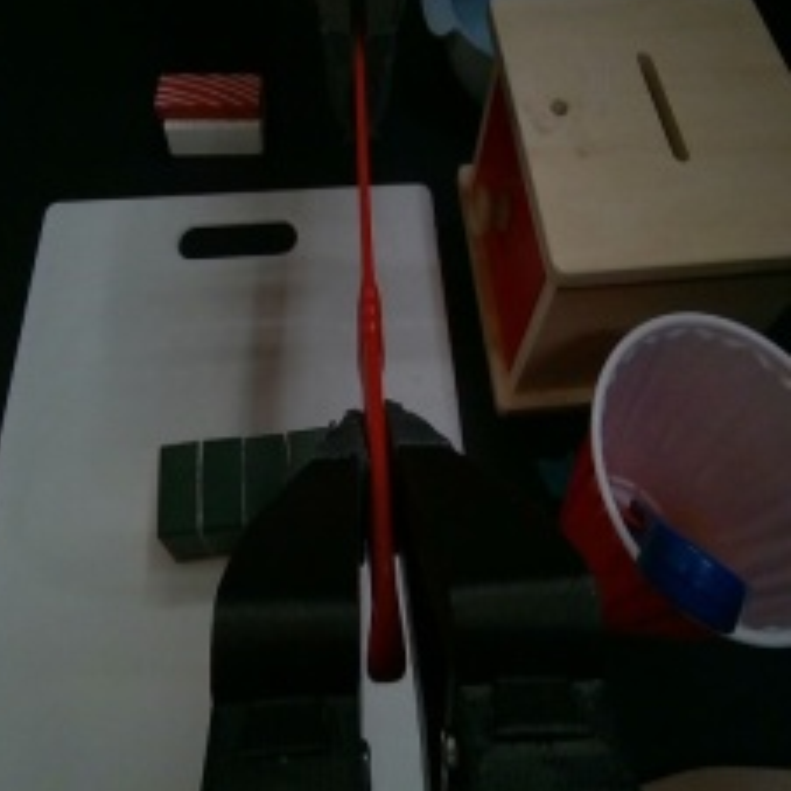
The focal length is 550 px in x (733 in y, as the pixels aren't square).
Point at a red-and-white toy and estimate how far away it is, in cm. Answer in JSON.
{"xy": [208, 106], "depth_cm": 37.5}
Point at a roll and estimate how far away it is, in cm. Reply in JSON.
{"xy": [257, 484], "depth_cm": 27.3}
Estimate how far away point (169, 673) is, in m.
0.273
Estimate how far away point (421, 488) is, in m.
0.099
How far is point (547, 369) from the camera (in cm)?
28.1
